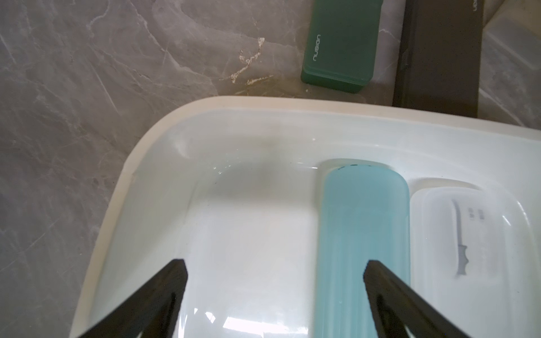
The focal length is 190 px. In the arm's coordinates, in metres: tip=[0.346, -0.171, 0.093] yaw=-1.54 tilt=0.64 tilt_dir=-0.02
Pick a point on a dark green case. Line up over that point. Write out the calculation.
Dark green case: at (344, 25)
Where the gripper would land: (269, 236)
Gap right in the picture ~ 0.076 m
Gap up in the picture ~ 0.196 m
Picture right, in the arm's axes = (cos(yaw), sin(yaw)) = (cos(-1.54), sin(-1.54)) = (0.031, -1.000)
Picture up, in the arm's axes = (-sin(yaw), cos(yaw)) = (1.000, 0.031)
Move = gap right * picture right + gap up * picture up = 0.076 * (0.031, -1.000) + 0.196 * (1.000, 0.031) = (0.198, -0.070) m
Goal = tip + move = (0.346, -0.171) + (0.198, -0.070) = (0.544, -0.241) m
Length of the move = sqrt(0.198**2 + (-0.070)**2) = 0.210 m
Lined up before moving (within 0.02 m)? 0.210 >= 0.02, so no
